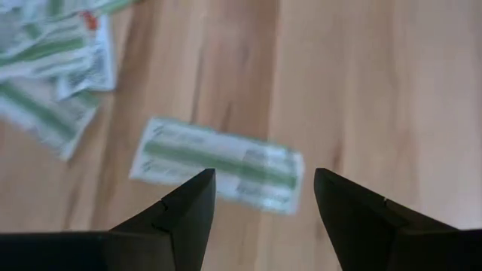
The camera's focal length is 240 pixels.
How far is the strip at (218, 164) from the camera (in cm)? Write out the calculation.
True size ≈ 9.0 cm
Edge pixels: (139, 145), (300, 184)
Size in pixels = √((300 - 139)² + (184 - 145)²) = 166 px
Distance from the camera = focal length · true size / size in pixels = 240 · 9.0 / 166 = 13.0 cm
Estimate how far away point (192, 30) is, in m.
0.144
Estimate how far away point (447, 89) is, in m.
0.148
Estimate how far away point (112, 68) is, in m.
0.136
